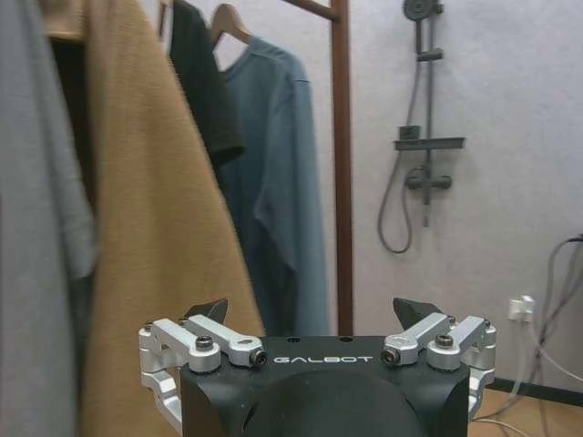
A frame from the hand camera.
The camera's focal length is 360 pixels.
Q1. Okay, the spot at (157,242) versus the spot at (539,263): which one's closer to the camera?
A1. The spot at (157,242)

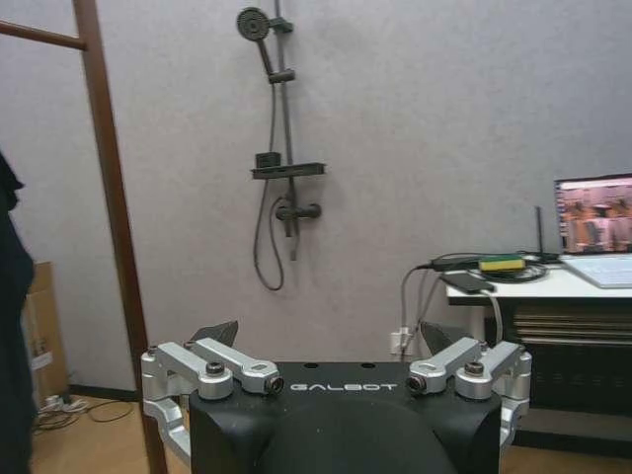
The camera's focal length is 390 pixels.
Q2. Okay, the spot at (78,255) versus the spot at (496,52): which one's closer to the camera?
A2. The spot at (496,52)

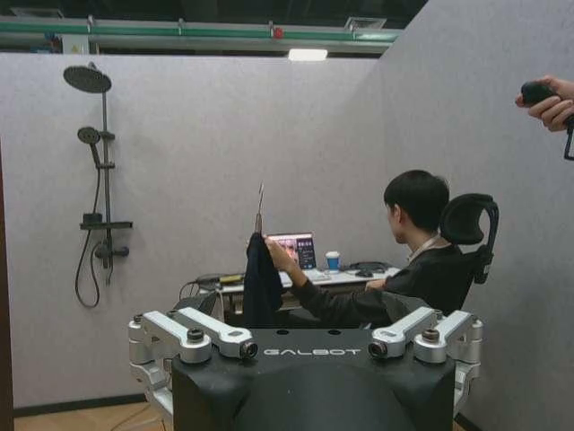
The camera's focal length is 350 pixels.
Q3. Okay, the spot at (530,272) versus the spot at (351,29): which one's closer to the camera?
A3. The spot at (530,272)

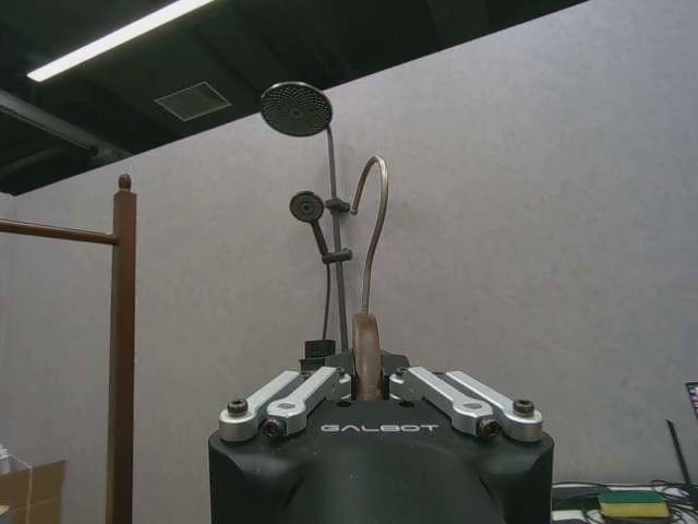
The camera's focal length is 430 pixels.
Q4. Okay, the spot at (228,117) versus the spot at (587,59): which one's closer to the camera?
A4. The spot at (587,59)

